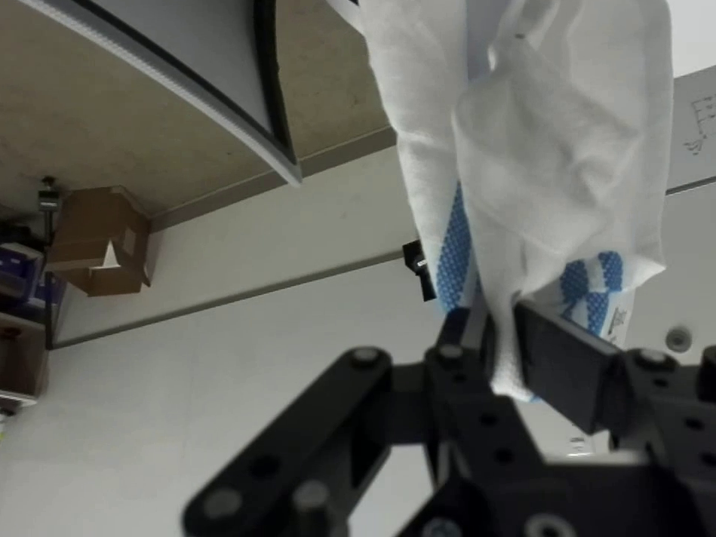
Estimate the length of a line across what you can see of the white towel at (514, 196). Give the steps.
True span ≈ 7.3 cm
Edges: (408, 196), (663, 196)
Apparent span = 663 - 408 = 255 px
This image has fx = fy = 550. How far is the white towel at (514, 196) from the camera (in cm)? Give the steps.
Depth = focal length · true span / apparent span = 550 · 7.3 / 255 = 15.7 cm
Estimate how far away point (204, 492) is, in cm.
8.5
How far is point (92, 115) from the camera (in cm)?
201.9
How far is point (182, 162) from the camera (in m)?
2.316
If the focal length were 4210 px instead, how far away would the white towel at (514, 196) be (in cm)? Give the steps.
Depth = focal length · true span / apparent span = 4210 · 7.3 / 255 = 120.5 cm
